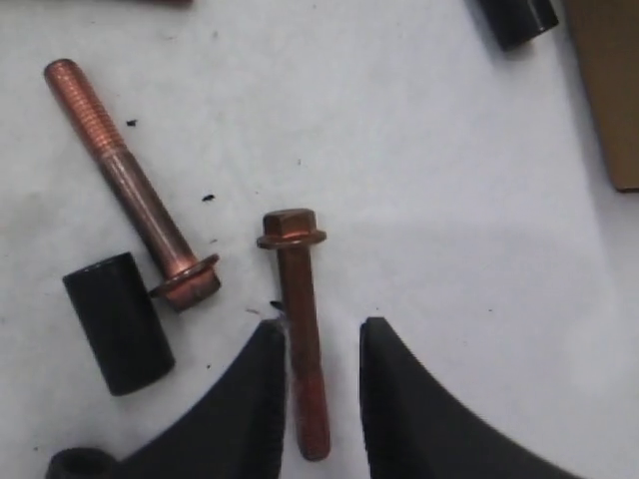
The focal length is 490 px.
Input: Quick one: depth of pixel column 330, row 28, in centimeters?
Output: 15.3 centimeters.
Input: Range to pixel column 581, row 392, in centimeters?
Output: 17.7 centimeters.
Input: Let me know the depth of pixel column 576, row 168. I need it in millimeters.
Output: 173 millimeters.
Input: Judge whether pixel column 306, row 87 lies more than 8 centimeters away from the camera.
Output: Yes.
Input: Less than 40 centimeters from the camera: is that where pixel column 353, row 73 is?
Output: Yes.
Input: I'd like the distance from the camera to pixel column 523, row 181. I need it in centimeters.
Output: 16.9 centimeters.
